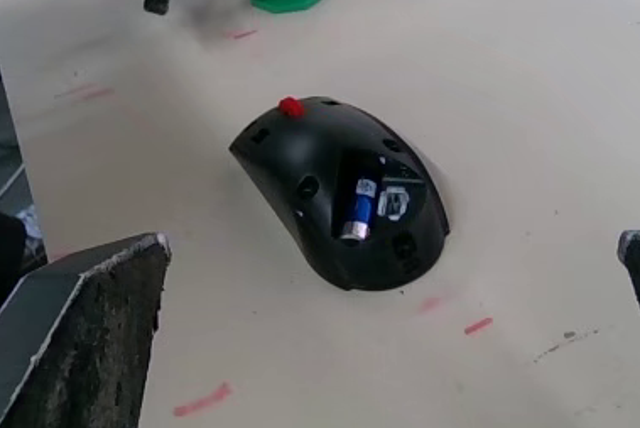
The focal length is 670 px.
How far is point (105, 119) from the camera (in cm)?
33.4
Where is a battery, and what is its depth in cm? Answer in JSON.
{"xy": [355, 232], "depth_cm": 24.2}
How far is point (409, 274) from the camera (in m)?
0.244
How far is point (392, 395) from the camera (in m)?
0.216
